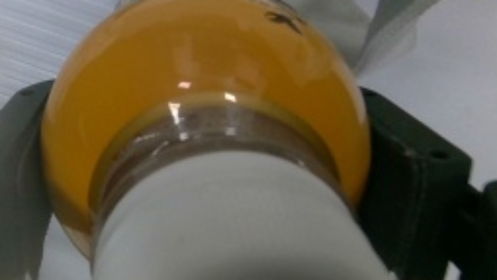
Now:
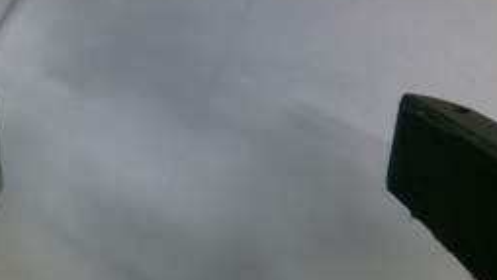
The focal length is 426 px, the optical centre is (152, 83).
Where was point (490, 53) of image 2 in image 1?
out of view
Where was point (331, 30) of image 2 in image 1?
[417, 112]
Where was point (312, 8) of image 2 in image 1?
[403, 102]
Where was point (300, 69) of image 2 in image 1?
hidden
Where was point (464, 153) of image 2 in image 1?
on the gripper
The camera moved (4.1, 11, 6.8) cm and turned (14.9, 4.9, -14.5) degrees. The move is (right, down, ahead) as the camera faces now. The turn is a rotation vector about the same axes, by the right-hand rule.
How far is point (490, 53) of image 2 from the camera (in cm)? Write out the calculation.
Same point in image 1: out of view, so can't triangulate
Estimated depth ≈ 12.4 cm
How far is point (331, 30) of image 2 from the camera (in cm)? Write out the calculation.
Same point in image 1: (417, 112)
Lens distortion: small
With the camera's turn undone = (417, 112) rotated by (-14.9, -4.9, 14.5) degrees = (356, 287)
Shift in y = 287 - 30 = 257 px
Pixels from centre = 287 - 83 = 204 px
Depth = (focal length · move down - pixels from centre · move ahead) / shift = (426 · 11 - 204 · 6.8) / 257 = (4686 - 1387.2) / 257 = 3298.8 / 257 = 12.8 cm
